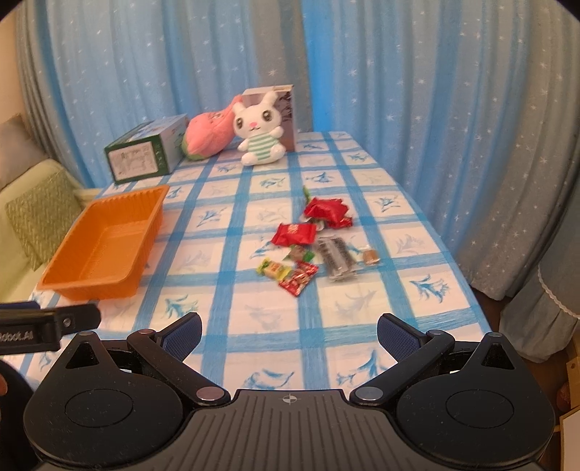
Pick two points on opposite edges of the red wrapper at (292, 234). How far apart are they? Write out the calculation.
Actual span ~ 6.5 cm
Opposite edges: (274, 235), (315, 234)
Apparent span = sqrt((315 - 274)**2 + (235 - 234)**2) = 41 px
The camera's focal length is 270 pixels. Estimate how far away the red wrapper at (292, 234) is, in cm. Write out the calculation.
Depth = focal length * actual span / apparent span = 270 * 6.5 / 41 = 42.8 cm
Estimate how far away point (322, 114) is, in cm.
87.7
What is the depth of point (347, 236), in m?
0.449
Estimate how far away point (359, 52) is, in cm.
68.2
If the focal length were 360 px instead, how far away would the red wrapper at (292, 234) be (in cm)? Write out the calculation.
Depth = focal length * actual span / apparent span = 360 * 6.5 / 41 = 57.1 cm
